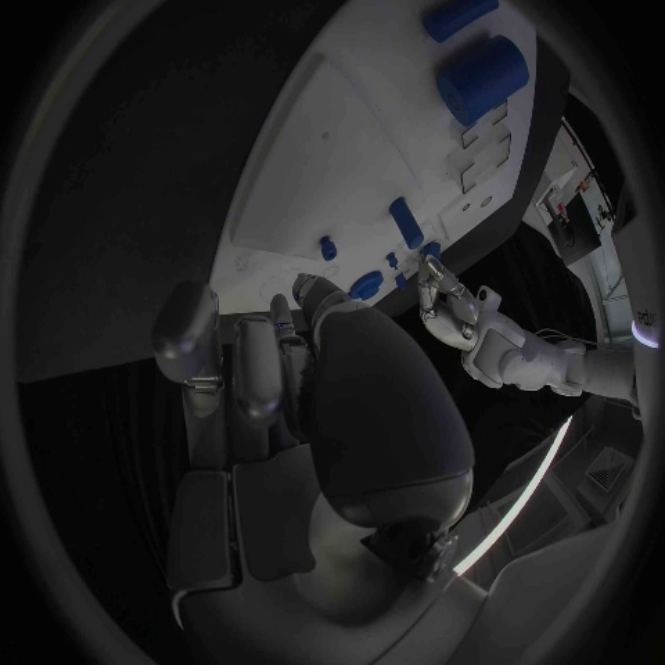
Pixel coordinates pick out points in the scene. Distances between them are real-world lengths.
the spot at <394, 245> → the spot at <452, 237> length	14.5 cm.
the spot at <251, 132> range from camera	8.7 cm.
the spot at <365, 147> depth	10.2 cm.
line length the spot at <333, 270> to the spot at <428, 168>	15.6 cm.
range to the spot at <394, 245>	25.6 cm.
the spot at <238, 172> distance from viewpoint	10.5 cm.
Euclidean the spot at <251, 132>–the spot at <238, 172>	2.6 cm.
